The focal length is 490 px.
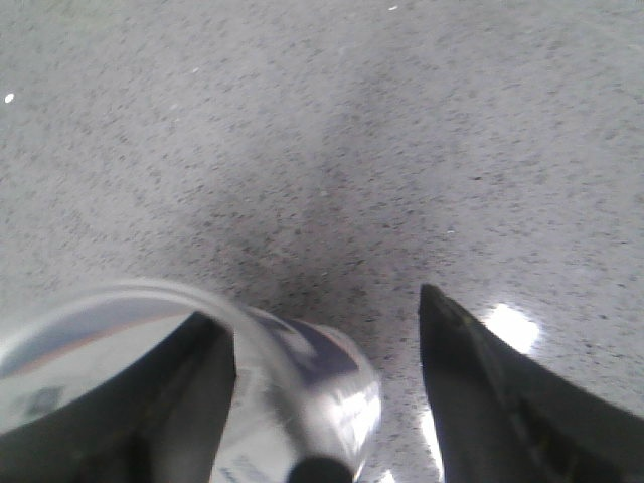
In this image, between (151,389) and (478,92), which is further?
(478,92)

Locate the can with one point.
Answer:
[322, 386]

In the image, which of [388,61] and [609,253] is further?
[388,61]

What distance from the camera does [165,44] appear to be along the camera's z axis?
0.337m

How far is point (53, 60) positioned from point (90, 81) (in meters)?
0.033

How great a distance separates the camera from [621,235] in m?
0.276

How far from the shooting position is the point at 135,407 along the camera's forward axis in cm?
7.4

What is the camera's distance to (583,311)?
0.892ft

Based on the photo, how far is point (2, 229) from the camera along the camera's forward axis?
0.330 metres

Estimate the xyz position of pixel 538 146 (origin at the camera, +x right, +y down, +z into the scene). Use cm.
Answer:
(12.6, -4.3, 29.0)

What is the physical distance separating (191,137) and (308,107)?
3.11 inches

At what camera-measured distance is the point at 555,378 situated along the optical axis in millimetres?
81

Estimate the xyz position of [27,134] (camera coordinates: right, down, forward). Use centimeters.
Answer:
(-20.2, -5.8, 34.0)

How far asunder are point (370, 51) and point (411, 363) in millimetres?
192

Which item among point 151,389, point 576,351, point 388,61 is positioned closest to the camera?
point 151,389

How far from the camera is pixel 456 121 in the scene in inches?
11.79

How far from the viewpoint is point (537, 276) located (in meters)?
0.278

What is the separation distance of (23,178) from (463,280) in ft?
0.962
